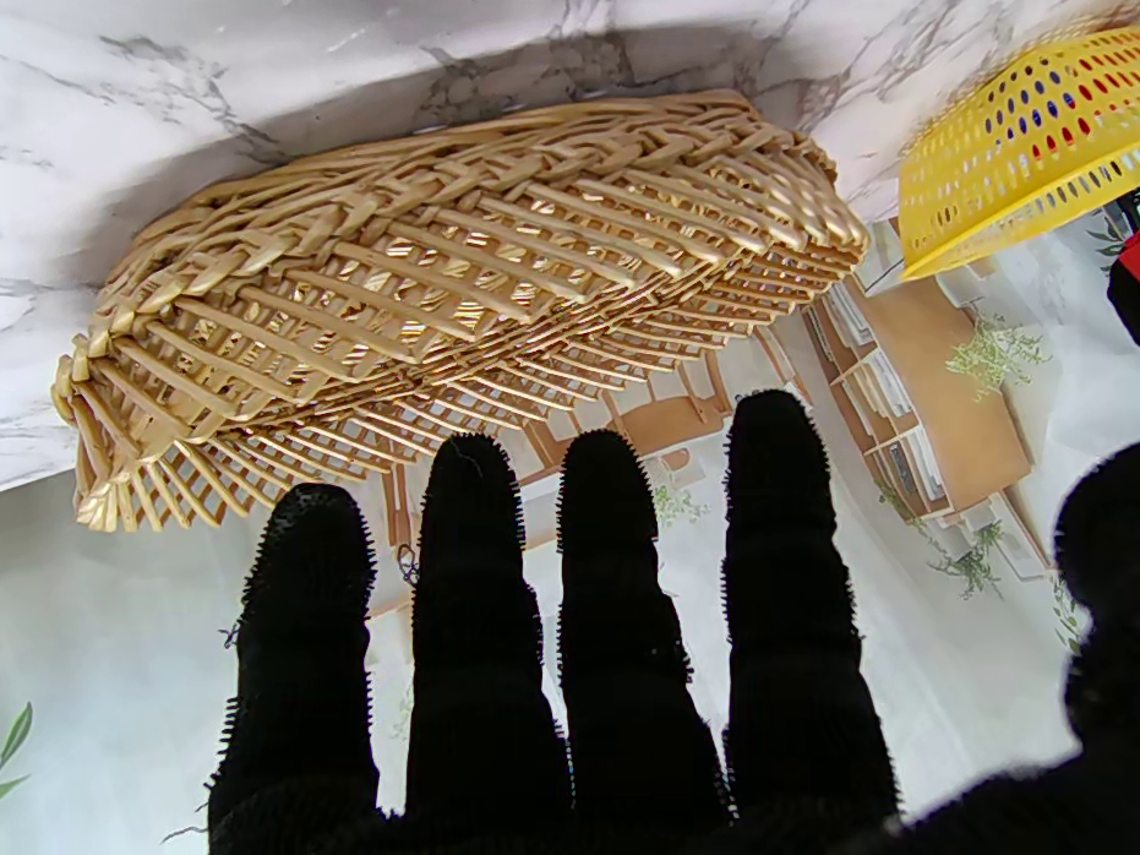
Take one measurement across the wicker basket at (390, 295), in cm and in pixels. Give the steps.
True size ≈ 26.6 cm
Edges: (55, 404), (831, 164)
Size in the image = sqrt((831 - 55)^2 + (404 - 164)^2) = 812 px
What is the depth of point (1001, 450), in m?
1.026
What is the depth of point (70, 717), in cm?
52.5
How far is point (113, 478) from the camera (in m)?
0.180
